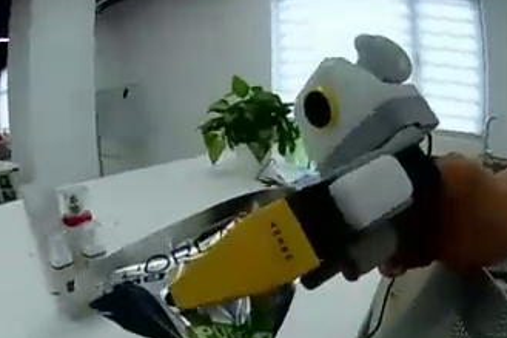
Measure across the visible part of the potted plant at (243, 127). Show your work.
Real size: about 39.3 cm
Edges: (208, 110), (292, 152)
Size in the image = sqrt((292 - 208)^2 + (152 - 110)^2) = 94 px
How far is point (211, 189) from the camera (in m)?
1.074
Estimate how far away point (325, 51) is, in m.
2.321
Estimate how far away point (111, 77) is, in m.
3.382
